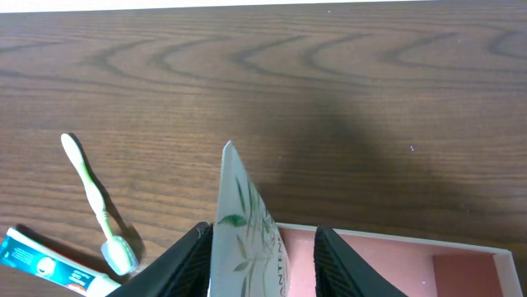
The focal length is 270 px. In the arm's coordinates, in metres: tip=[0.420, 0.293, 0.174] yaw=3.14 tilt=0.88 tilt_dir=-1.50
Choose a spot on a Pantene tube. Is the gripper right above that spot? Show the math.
Pantene tube: at (26, 256)
Spot straight below the gripper: (264, 250)
Offset right in the picture ≈ -0.244 m
Offset up in the picture ≈ 0.005 m (as if seen from straight overhead; perspective puts the point's pixel below the landing spot)
Picture right, in the arm's axes = (cos(yaw), sin(yaw)) = (cos(3.14), sin(3.14)) = (-1.000, 0.002)
Picture up, in the arm's axes = (-sin(yaw), cos(yaw)) = (-0.002, -1.000)
Move = offset right * picture right + offset up * picture up = -0.244 * (-1.000, 0.002) + 0.005 * (-0.002, -1.000) = (0.244, -0.005) m
New position = tip + move = (0.420, 0.293) + (0.244, -0.005) = (0.664, 0.288) m
Length of the move = sqrt(0.244^2 + (-0.005)^2) = 0.244 m
Lined up (within 0.02 m)? 0.244 >= 0.02, so no
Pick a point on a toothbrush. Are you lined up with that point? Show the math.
Toothbrush: at (119, 256)
Spot straight below the gripper: (264, 250)
Offset right in the picture ≈ -0.145 m
Offset up in the picture ≈ 0.004 m
Picture right, in the arm's axes = (cos(yaw), sin(yaw)) = (cos(3.14), sin(3.14)) = (-1.000, 0.002)
Picture up, in the arm's axes = (-sin(yaw), cos(yaw)) = (-0.002, -1.000)
Move = offset right * picture right + offset up * picture up = -0.145 * (-1.000, 0.002) + 0.004 * (-0.002, -1.000) = (0.145, -0.004) m
New position = tip + move = (0.420, 0.293) + (0.145, -0.004) = (0.565, 0.289) m
Length of the move = sqrt(0.145^2 + (-0.004)^2) = 0.145 m
Lined up (within 0.02 m)? 0.145 >= 0.02, so no
